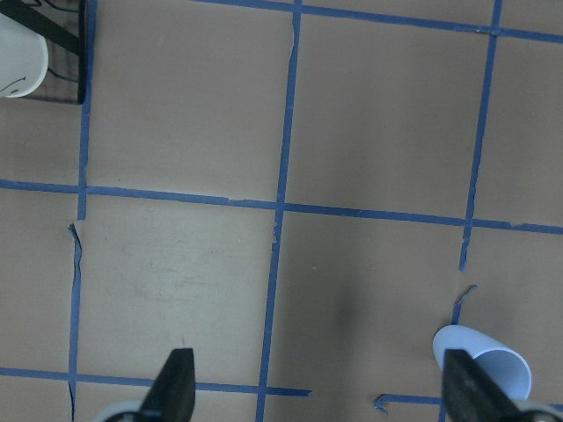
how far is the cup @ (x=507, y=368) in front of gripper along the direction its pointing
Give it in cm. Measured along the approach axis, the fingertips are short of the cup @ (x=507, y=368) by 28.6 cm.
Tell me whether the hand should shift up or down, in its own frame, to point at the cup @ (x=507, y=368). In gripper coordinates, pointing straight at the cup @ (x=507, y=368) requires the gripper to move down.
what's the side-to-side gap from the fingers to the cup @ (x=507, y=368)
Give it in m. The horizontal offset in the image from the tool tip to the cup @ (x=507, y=368) is 0.241 m right.
